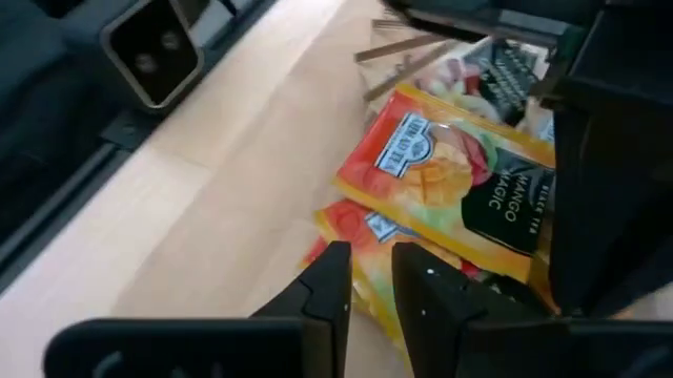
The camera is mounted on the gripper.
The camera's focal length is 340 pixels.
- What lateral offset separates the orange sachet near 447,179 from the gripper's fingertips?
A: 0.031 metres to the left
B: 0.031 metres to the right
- B
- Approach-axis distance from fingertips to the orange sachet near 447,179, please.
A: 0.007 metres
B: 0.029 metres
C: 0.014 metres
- B
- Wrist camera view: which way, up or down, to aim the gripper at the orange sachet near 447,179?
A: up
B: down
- A
